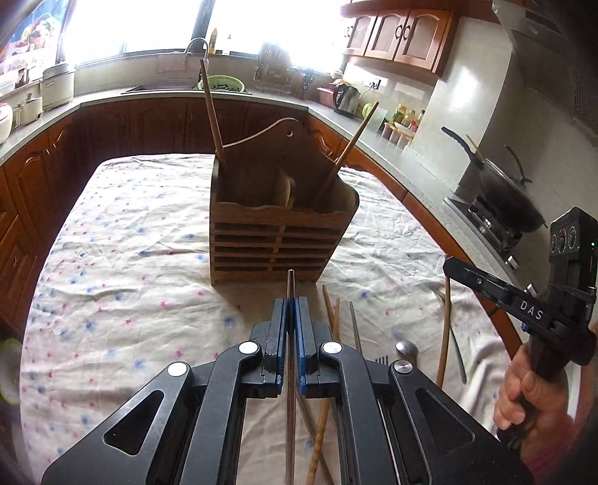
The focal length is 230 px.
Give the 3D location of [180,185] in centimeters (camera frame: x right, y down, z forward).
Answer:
(-20.2, -11.1, 39.4)

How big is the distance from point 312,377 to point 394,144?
126.2 cm

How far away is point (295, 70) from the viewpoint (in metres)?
1.330

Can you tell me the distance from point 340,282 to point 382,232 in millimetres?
196

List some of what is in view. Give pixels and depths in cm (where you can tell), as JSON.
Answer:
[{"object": "wooden utensil holder", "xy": [276, 231], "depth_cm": 23.0}, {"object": "cloth-covered table", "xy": [123, 238], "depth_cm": 27.2}, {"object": "metal chopstick", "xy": [290, 287]}]

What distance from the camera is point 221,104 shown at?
3.558 ft

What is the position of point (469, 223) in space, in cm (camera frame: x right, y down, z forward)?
(53.4, -6.2, 52.3)

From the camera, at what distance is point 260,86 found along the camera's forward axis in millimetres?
1371

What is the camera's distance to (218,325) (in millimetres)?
229

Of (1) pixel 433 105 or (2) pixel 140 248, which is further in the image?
(1) pixel 433 105

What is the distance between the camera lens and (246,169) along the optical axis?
23.5 centimetres

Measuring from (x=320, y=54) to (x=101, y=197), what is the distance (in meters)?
2.103

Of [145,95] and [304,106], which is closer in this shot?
[145,95]

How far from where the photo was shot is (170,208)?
343 millimetres

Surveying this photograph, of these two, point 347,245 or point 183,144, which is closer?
point 347,245

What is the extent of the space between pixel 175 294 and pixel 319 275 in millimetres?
184

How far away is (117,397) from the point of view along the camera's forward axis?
13.5cm

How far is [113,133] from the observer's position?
3.101 ft
